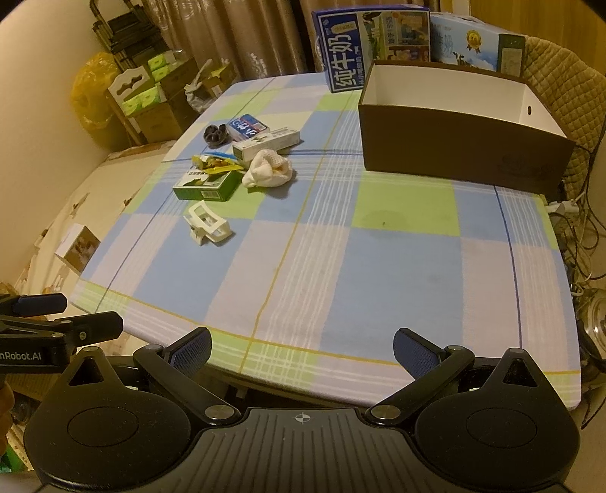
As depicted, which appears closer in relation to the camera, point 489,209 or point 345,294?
point 345,294

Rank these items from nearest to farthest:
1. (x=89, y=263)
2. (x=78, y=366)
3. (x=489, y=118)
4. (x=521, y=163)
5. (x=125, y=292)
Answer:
(x=78, y=366) → (x=489, y=118) → (x=521, y=163) → (x=125, y=292) → (x=89, y=263)

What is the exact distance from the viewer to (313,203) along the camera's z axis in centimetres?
41.4

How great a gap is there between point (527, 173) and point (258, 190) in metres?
0.439

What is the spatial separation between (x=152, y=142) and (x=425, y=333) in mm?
1610

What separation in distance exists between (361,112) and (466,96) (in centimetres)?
31.3

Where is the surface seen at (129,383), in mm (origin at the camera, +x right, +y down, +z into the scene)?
(-56, 39, 74)

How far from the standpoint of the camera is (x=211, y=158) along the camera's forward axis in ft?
1.719

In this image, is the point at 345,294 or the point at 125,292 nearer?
the point at 345,294

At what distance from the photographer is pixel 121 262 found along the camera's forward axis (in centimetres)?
42.9

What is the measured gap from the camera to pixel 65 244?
27.68 inches

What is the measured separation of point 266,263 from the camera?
36.4 cm

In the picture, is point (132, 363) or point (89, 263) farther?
point (89, 263)

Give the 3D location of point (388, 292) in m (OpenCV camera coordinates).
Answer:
(0.096, 0.032, 0.305)

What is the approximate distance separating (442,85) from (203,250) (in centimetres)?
55.6

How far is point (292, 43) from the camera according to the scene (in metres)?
1.309

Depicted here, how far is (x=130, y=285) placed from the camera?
39.1 centimetres

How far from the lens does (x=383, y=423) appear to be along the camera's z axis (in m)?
0.054

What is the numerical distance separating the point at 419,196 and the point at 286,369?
29.5 centimetres

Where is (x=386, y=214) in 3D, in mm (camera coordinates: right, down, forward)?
(116, -68, 374)

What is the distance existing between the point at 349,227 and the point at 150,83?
1.662m

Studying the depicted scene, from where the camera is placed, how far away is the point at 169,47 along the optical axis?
149.2 centimetres

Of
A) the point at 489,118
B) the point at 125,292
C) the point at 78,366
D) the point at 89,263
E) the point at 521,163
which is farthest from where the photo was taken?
the point at 89,263
